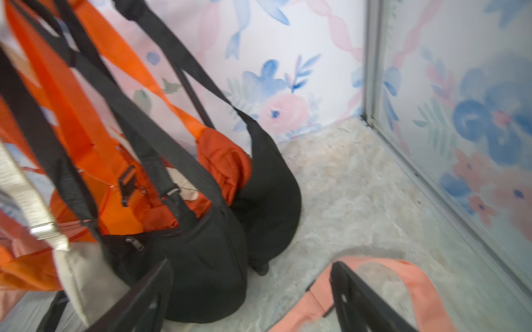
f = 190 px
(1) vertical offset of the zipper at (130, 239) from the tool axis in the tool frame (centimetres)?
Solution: Down by 16.8 cm
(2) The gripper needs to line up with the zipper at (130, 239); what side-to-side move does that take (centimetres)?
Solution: Left by 22.2 cm
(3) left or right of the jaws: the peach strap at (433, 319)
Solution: Right
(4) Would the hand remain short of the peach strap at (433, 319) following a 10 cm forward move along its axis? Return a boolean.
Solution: False
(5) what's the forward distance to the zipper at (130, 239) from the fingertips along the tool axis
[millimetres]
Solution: About 177 mm
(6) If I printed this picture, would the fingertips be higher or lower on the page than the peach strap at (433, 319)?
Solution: Higher
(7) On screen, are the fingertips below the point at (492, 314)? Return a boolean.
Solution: False
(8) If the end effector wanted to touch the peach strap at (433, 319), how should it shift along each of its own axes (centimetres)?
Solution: Right by 22.9 cm, then down by 18.4 cm, then forward by 7.1 cm
